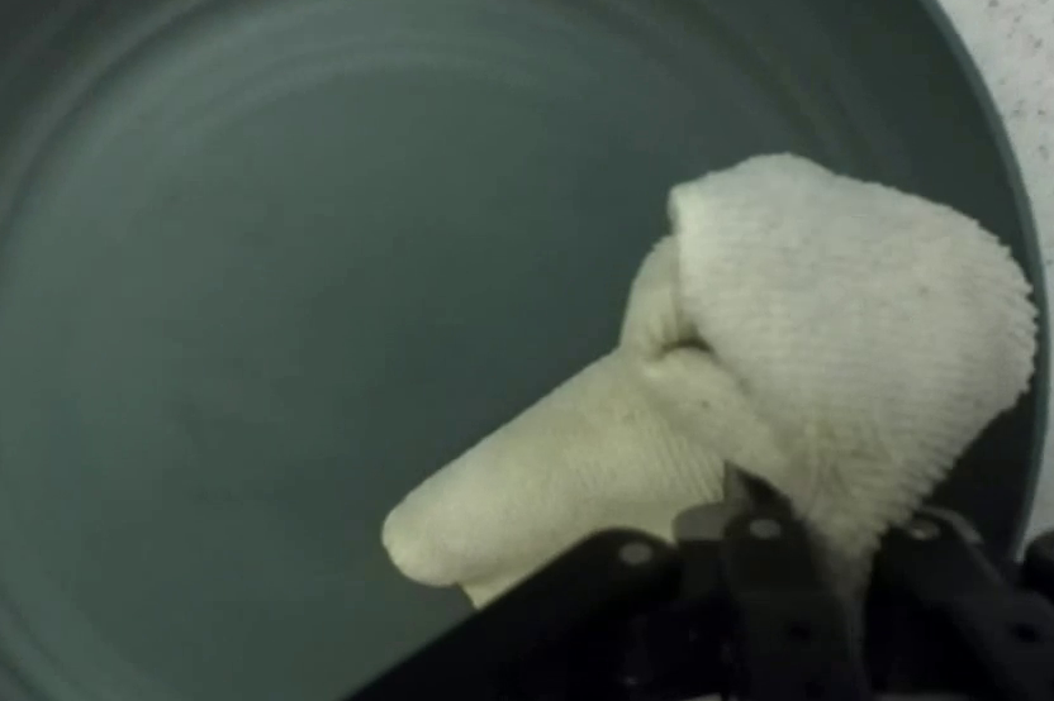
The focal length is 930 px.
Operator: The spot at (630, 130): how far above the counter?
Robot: 0.0 in.
